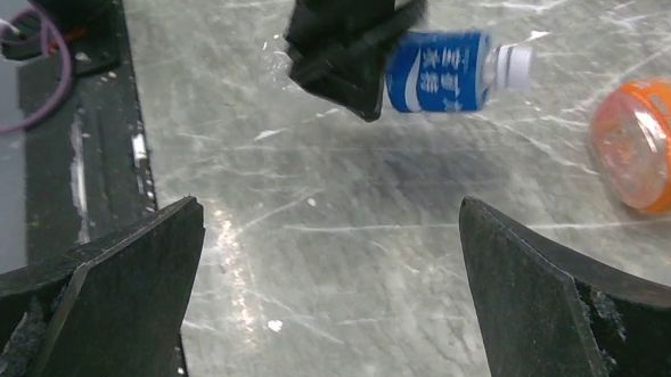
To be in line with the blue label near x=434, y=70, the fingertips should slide sixty-seven millimetres right.
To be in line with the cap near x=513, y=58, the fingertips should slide one hundred twenty millimetres right.
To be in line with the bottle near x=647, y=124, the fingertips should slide two hundred twenty-eight millimetres right.
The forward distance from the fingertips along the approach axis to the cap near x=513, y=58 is one hundred sixty-seven millimetres.
